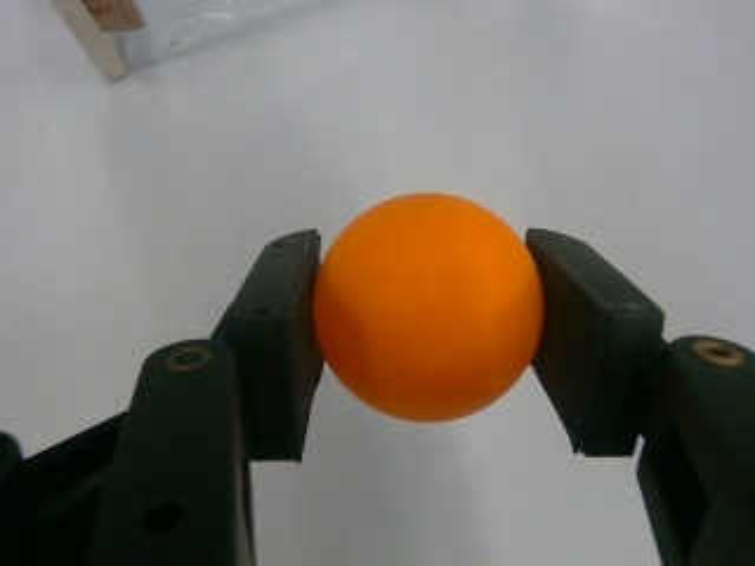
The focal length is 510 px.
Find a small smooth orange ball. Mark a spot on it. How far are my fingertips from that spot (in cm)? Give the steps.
Where the fingertips would meet: at (426, 322), depth ≈ 11.2 cm
Small smooth orange ball: at (425, 291), depth ≈ 8.8 cm
Forward = object depth - fingertip depth = 8.8 - 11.2 = -2.4 cm
Right of the fingertips ≈ -0.2 cm
Down from the fingertips ≈ -0.7 cm
Distance = √(forward² + right² + down²) = √((-2.4)² + (-0.2)² + (-0.7)²) = 2.5 cm
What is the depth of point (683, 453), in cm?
6.8
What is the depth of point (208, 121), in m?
0.236
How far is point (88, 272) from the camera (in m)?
0.234
